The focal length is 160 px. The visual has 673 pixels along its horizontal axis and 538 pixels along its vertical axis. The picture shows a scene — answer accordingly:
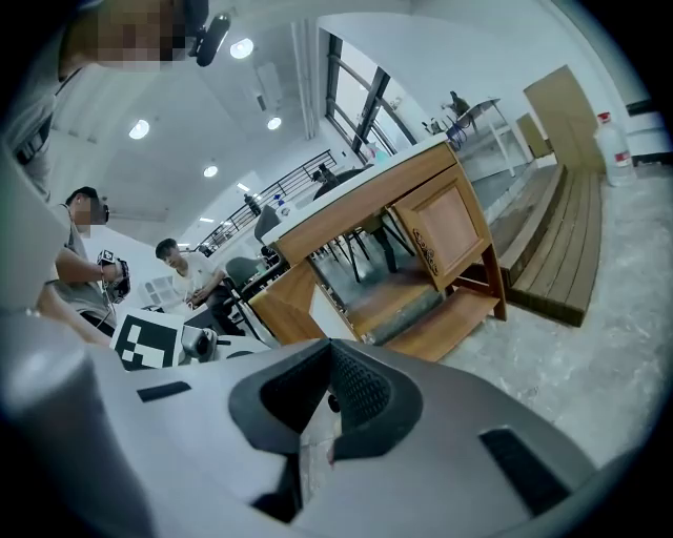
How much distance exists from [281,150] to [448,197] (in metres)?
6.657

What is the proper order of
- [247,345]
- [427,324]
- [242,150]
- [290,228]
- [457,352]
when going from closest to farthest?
[247,345], [290,228], [457,352], [427,324], [242,150]

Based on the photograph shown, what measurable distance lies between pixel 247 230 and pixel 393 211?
621.3 centimetres

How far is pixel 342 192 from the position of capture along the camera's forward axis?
0.350 m

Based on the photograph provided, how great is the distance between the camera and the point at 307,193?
577.8 centimetres

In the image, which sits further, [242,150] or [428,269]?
[242,150]

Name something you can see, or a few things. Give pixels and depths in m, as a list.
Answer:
- cabinet (422, 242): 0.371 m

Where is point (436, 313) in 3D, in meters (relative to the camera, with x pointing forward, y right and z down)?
(0.637, 0.465, 0.229)

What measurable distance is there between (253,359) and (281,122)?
6745mm

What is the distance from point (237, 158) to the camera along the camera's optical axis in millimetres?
4439

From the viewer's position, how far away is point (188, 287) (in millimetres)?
1026

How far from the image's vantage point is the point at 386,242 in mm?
558

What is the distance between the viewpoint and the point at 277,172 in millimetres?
5351

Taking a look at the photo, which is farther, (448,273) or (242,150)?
(242,150)

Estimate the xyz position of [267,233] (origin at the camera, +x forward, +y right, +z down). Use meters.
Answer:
(0.354, -0.159, -0.071)

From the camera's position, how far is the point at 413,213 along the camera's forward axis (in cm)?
36.4

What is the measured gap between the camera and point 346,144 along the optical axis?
4.923m

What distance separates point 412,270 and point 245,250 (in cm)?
621.3
